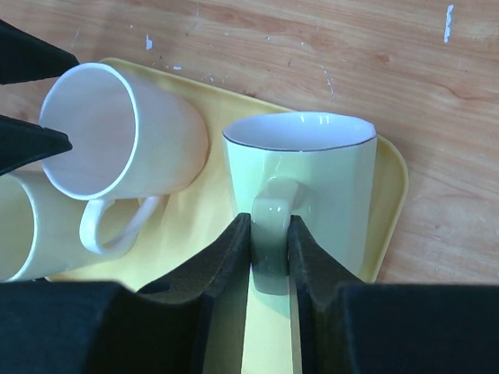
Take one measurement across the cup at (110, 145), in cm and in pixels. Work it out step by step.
Actual size ~ 9.3 cm
Edge pixels: (65, 193), (162, 90)
Size in pixels = sqrt((162 - 65)**2 + (193 - 90)**2) = 141 px
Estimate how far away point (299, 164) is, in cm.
15.6
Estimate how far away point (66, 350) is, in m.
0.030
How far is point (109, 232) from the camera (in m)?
0.257
